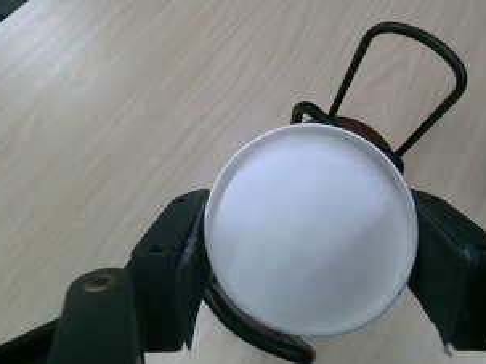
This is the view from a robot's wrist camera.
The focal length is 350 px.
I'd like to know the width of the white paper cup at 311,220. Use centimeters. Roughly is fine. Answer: 5 centimeters
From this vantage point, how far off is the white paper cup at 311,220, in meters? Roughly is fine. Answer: 0.08 meters
